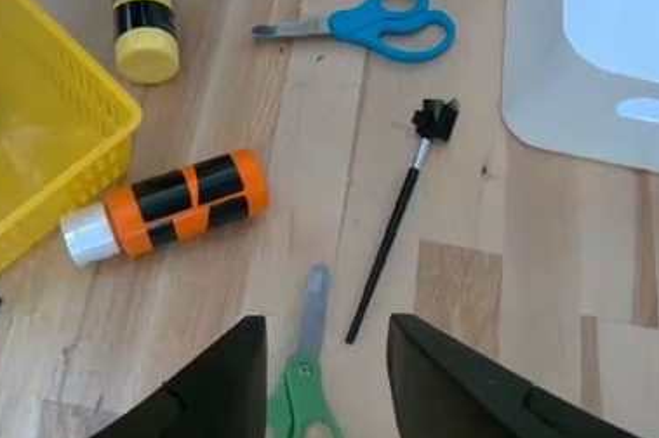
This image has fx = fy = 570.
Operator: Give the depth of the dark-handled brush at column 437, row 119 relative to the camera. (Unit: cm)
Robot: Around 32 cm
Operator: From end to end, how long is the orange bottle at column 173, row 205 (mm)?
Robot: Around 98 mm
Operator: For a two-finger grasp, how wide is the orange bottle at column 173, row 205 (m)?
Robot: Around 0.03 m
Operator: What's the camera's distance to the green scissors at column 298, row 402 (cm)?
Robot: Around 27 cm
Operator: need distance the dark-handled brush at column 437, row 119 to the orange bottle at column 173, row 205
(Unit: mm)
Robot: Around 161 mm
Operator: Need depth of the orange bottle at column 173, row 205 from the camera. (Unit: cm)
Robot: Around 27 cm
